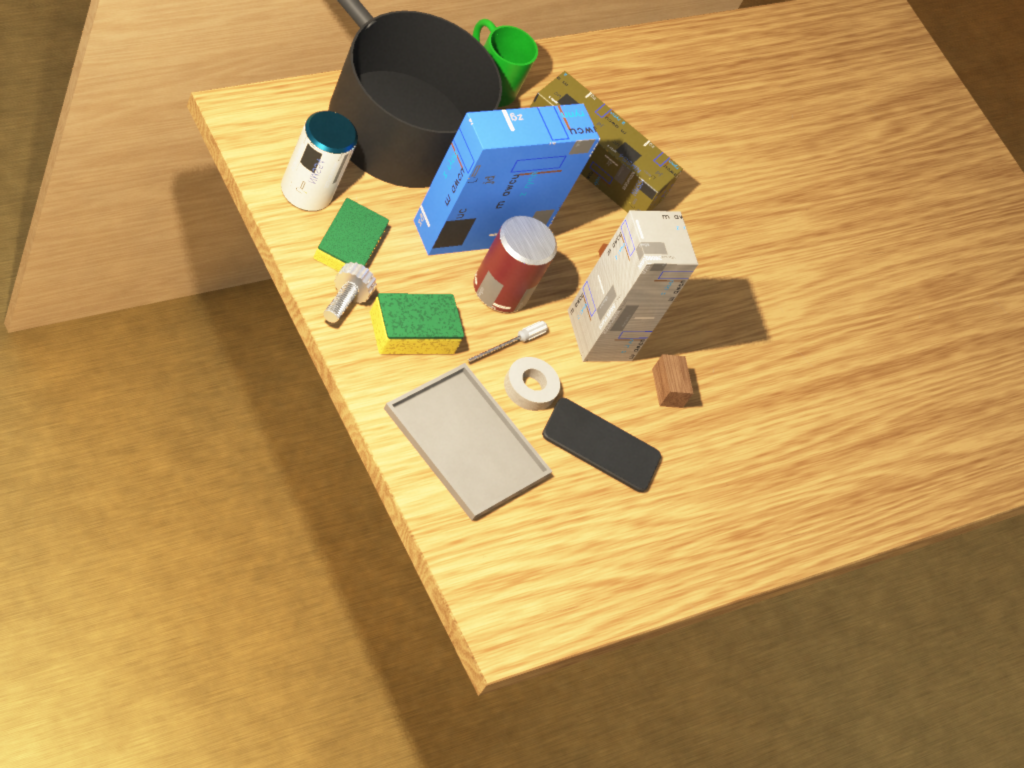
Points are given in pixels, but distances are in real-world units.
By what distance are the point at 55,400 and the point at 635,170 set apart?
44.77 inches

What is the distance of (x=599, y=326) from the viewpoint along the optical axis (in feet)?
8.616

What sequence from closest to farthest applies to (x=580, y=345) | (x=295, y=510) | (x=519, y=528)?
(x=519, y=528)
(x=580, y=345)
(x=295, y=510)

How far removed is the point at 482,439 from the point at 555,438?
0.093 meters

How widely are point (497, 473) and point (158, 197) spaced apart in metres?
1.042

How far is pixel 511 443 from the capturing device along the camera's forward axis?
2.560m

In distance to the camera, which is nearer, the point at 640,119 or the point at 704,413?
the point at 704,413

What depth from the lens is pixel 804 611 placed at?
371.0 cm

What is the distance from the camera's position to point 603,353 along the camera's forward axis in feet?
8.743

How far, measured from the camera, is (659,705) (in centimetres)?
350.3

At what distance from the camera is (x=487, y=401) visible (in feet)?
8.465

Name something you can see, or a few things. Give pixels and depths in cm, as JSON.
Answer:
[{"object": "box", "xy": [617, 151], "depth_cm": 280.2}, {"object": "pot", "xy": [413, 88], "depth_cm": 282.5}]

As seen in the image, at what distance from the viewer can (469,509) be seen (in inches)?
97.50

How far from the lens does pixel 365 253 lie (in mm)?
2614

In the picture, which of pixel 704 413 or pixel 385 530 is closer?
pixel 704 413

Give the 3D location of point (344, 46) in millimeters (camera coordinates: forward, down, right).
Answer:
(3213, -506, -251)

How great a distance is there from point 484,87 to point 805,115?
0.543 m

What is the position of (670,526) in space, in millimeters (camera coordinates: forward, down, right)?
(2576, 171, 190)
